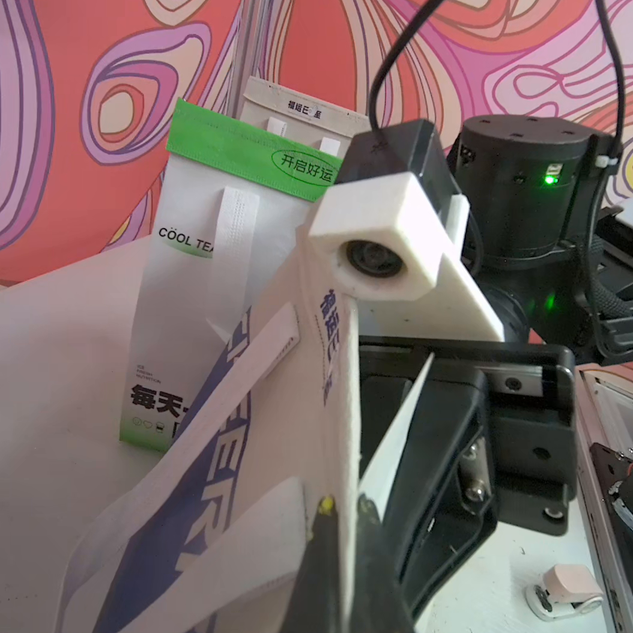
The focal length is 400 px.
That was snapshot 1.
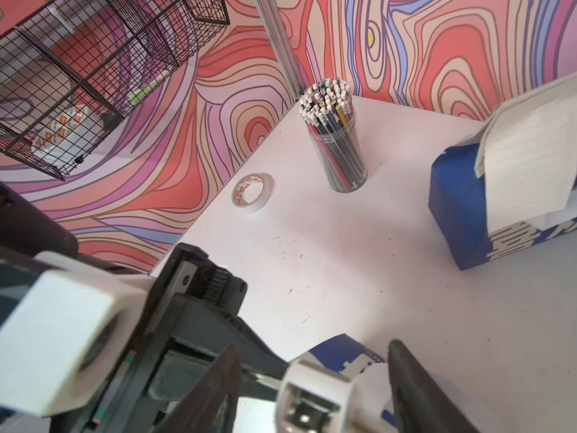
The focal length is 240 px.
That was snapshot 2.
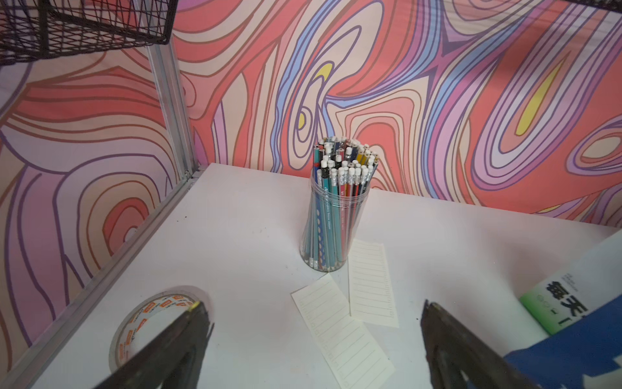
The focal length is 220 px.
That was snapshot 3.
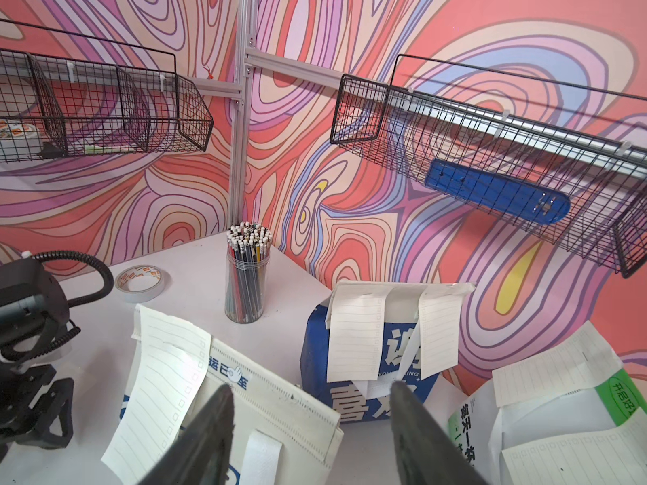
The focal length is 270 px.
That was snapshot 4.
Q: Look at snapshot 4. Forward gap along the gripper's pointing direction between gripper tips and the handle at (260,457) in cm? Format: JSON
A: {"value_cm": 5.0}
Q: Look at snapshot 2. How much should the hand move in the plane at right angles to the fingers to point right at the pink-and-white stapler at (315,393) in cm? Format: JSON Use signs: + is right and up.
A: {"right_cm": -0.1, "up_cm": -1.9}
